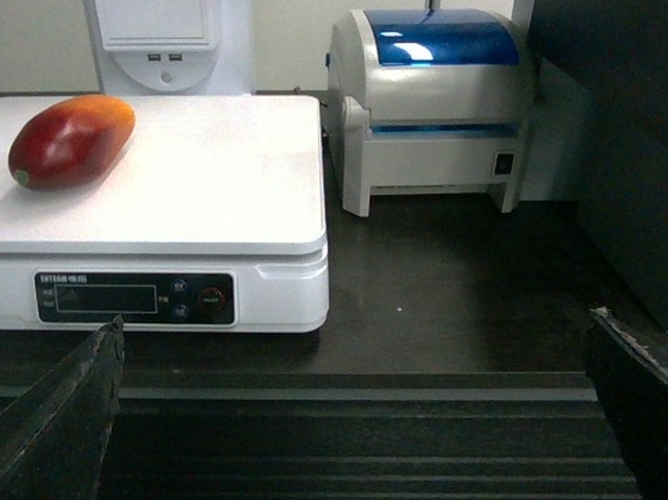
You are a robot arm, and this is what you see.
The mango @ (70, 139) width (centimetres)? Around 6.3cm, I'd say.
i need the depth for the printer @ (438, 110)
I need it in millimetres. It's about 497mm away.
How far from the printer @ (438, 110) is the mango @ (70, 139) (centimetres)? My estimate is 30.5cm.
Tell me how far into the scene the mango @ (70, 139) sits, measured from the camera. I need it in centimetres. Its depth is about 38.9cm.
